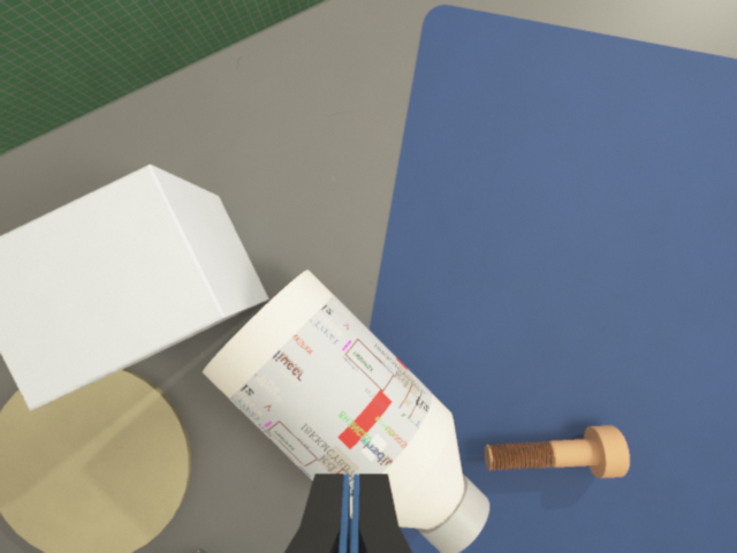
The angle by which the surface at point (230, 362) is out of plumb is 66°.
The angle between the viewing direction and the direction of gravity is 2°.
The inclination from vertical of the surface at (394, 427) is 64°.
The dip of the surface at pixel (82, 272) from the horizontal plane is 0°.
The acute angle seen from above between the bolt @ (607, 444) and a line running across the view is 3°.
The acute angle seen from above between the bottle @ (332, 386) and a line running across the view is 45°.
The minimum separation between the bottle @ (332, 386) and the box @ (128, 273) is 0.5 cm.
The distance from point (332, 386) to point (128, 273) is 8.0 cm.
